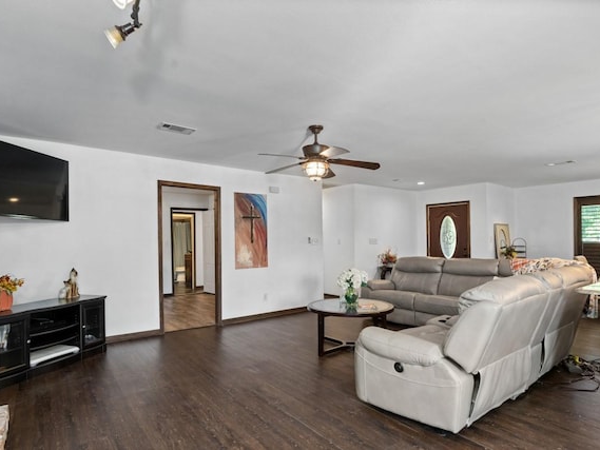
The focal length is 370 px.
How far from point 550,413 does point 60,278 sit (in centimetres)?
500

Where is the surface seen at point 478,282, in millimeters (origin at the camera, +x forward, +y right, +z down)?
(5211, 2467, 804)

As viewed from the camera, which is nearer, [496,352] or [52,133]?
[496,352]

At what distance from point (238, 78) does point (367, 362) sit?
2300 millimetres

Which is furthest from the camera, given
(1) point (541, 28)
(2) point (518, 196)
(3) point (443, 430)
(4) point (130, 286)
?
(2) point (518, 196)

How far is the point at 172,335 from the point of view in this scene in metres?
5.09

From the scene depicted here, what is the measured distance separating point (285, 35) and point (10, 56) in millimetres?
1744

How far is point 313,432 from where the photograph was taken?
251 cm

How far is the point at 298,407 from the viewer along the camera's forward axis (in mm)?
2884

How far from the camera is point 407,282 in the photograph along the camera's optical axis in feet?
19.1

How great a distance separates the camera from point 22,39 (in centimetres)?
209

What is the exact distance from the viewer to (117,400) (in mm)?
3019

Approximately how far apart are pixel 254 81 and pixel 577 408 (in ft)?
11.2

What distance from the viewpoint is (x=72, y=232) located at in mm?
4460

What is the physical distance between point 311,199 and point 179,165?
2.59 meters

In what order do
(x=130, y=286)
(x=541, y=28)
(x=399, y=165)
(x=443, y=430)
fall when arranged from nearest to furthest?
1. (x=541, y=28)
2. (x=443, y=430)
3. (x=130, y=286)
4. (x=399, y=165)

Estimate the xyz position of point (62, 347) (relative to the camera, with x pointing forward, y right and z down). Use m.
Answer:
(3.92, -2.54, 1.31)

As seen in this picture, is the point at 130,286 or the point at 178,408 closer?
the point at 178,408

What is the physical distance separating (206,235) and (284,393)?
20.6ft

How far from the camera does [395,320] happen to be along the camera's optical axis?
217 inches

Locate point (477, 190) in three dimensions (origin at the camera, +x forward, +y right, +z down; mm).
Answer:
(8128, 3826, -753)

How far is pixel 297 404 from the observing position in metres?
2.94

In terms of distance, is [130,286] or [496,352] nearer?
[496,352]
